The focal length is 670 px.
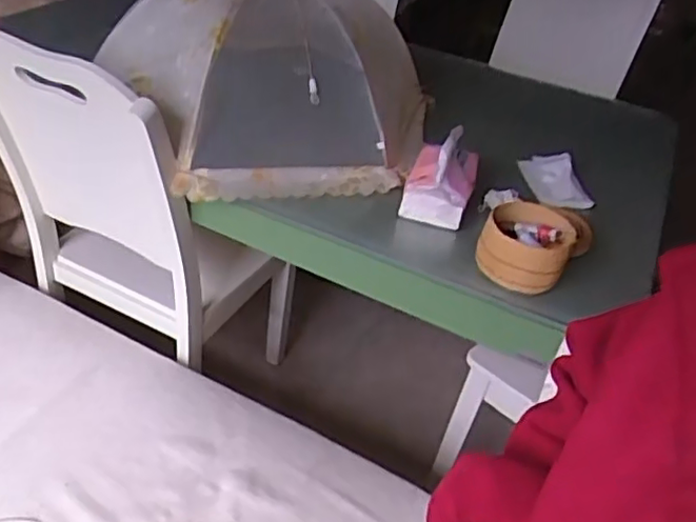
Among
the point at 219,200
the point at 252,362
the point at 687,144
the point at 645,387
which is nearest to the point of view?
the point at 645,387

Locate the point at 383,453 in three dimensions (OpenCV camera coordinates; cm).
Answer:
(8.3, 44.9, 156.4)

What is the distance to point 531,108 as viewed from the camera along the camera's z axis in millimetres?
1518

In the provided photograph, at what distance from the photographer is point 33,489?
0.92 m

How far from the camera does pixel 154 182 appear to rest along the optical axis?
39.74 inches

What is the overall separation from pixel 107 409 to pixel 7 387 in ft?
0.56

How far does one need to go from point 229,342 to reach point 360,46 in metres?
0.79

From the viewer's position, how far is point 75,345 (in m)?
1.18

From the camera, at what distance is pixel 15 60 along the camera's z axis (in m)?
0.95

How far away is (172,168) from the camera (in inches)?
38.81

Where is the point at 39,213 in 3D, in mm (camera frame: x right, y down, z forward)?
(-601, -93, 1264)

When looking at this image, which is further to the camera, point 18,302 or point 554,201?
point 18,302

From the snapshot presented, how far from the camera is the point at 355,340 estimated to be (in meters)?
1.78

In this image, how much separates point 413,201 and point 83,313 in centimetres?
72.1

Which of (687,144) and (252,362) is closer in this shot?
(687,144)

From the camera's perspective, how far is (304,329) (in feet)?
5.73

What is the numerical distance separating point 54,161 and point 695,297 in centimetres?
108.6

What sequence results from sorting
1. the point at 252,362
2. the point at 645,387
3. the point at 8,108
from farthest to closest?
the point at 252,362 > the point at 8,108 > the point at 645,387

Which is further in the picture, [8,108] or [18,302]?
[18,302]

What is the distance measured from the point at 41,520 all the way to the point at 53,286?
574 mm

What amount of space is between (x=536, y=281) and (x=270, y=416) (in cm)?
51.5

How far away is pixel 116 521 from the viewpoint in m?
0.91

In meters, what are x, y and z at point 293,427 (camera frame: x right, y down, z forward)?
(-0.093, 0.283, 1.127)
